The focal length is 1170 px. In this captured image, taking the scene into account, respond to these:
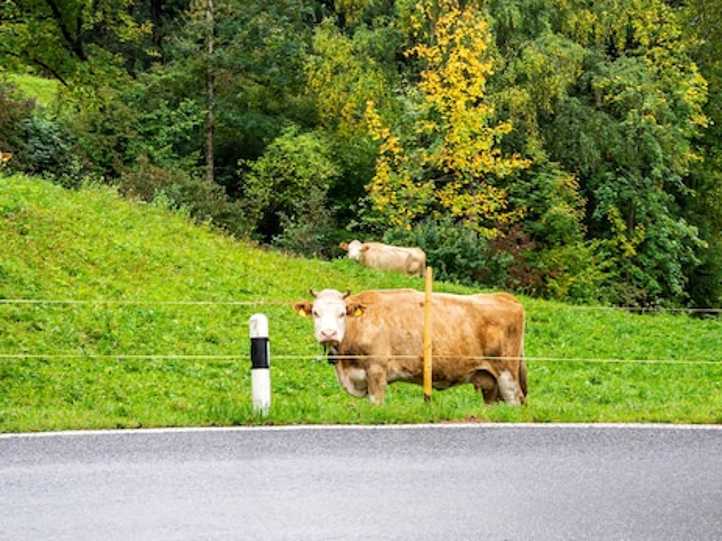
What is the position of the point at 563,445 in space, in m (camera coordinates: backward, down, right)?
(-10.47, 1.57, 1.82)

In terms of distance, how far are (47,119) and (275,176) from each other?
7265mm

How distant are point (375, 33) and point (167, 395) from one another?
19487 millimetres

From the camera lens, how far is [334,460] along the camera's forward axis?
9.71 meters

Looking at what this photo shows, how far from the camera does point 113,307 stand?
20670 mm

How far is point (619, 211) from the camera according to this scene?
119 ft

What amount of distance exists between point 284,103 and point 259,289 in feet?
55.7

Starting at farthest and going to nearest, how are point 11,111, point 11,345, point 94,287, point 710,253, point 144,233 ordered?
1. point 710,253
2. point 11,111
3. point 144,233
4. point 94,287
5. point 11,345

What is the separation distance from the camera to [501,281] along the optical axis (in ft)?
102

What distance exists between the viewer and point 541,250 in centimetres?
3412

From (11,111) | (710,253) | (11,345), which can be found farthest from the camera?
(710,253)

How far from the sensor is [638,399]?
19.1 meters

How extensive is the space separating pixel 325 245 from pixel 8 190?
12.3 meters

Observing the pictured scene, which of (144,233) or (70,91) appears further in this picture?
(70,91)

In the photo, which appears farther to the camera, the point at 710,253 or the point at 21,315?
the point at 710,253

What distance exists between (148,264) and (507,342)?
1192cm

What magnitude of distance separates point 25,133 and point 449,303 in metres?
21.6

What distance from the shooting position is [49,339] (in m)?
18.7

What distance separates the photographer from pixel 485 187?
32124 mm

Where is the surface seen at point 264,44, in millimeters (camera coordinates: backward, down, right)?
(-38816, -7486, -3198)

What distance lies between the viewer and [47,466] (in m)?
9.50

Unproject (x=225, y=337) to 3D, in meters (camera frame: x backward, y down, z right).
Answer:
(-20.75, 1.18, -2.39)

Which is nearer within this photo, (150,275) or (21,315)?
(21,315)
